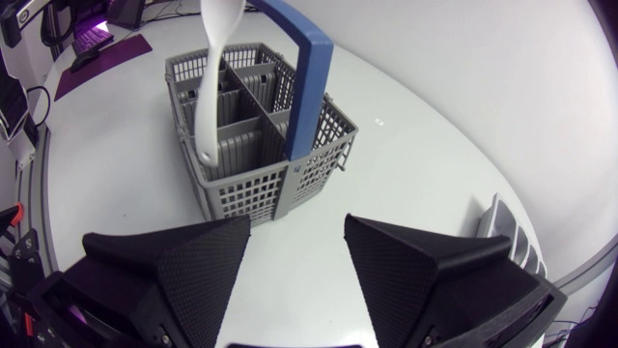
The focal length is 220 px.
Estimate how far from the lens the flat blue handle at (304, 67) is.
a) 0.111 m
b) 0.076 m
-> a
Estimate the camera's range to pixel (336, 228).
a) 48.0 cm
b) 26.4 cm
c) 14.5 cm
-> b
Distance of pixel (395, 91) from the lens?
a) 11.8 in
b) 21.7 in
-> b
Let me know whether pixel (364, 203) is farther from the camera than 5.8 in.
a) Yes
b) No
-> a
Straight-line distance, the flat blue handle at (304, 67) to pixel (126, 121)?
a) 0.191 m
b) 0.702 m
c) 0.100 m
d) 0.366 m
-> d
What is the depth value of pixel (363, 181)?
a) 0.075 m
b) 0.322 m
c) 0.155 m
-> b
